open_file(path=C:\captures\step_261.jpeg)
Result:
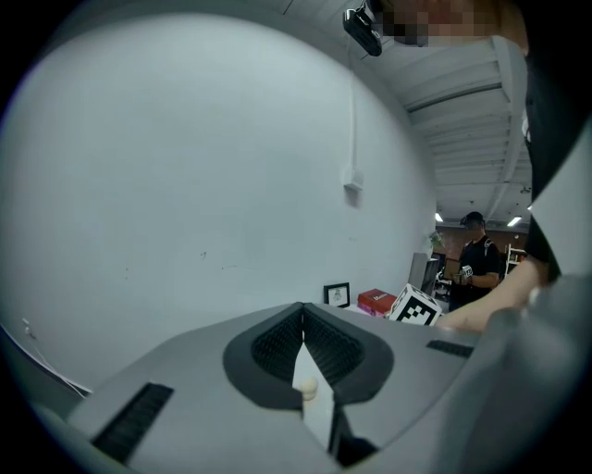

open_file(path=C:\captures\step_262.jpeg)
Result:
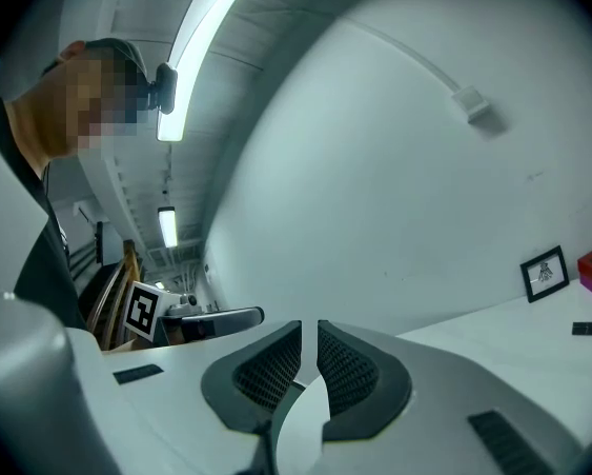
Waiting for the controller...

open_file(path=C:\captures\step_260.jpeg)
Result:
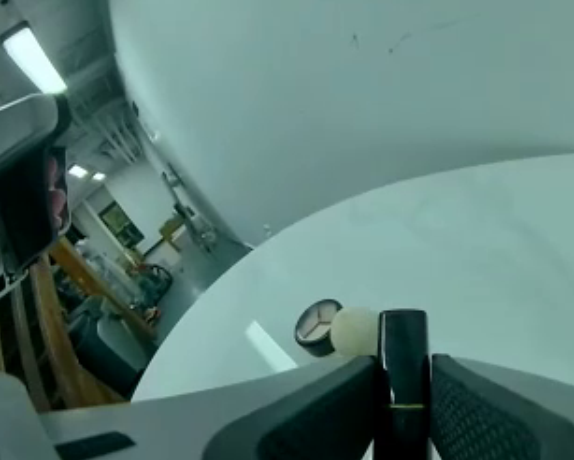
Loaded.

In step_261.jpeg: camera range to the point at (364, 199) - 64.3 centimetres.
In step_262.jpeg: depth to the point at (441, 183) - 36.0 centimetres.
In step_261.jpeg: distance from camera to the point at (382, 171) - 71.2 centimetres.
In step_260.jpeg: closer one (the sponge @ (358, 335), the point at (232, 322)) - The sponge @ (358, 335).
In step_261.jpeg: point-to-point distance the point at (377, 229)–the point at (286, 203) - 54.6 centimetres.
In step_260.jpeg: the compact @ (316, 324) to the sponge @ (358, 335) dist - 8.2 centimetres.
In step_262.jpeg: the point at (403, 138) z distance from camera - 41.7 centimetres.
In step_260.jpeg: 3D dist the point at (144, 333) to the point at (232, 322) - 258.5 centimetres.
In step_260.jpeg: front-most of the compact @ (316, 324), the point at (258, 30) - The compact @ (316, 324).
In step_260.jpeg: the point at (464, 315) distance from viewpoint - 16.9 centimetres.
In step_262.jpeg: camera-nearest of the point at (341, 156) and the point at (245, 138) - The point at (341, 156).
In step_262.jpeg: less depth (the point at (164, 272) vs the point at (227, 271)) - The point at (227, 271).
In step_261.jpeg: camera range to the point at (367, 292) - 61.9 centimetres.
